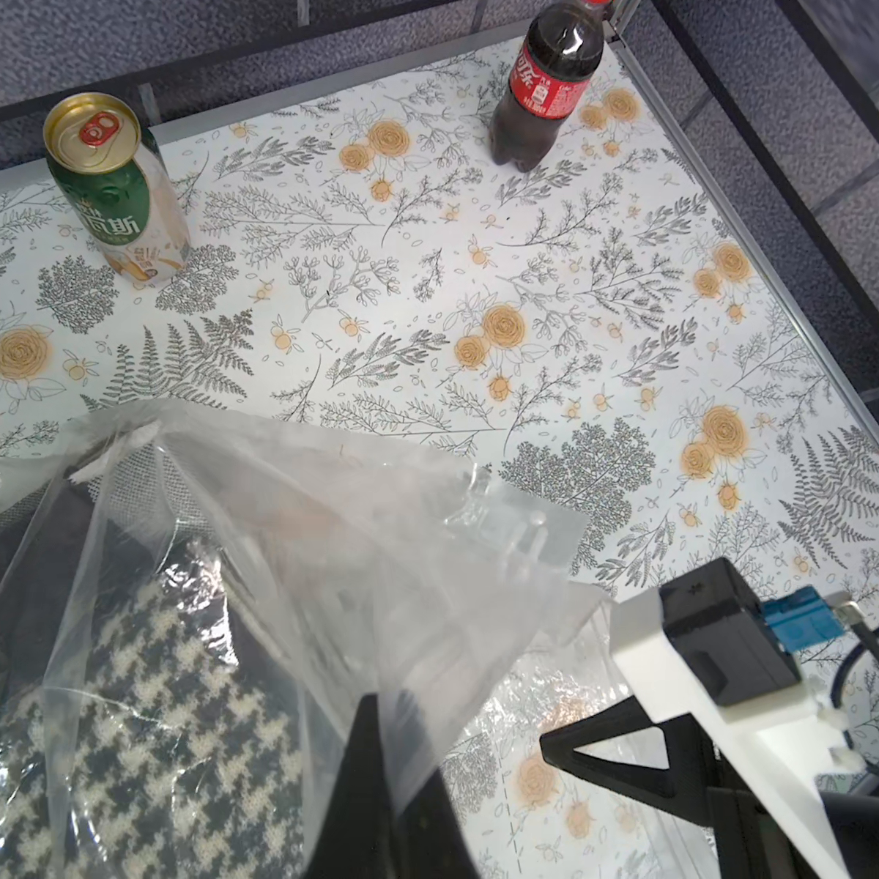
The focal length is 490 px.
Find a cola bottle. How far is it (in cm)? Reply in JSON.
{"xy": [560, 53], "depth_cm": 37.7}
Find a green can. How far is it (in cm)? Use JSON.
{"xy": [102, 151], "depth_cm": 29.2}
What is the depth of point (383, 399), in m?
0.40
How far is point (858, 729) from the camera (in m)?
0.40
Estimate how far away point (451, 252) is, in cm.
44.8
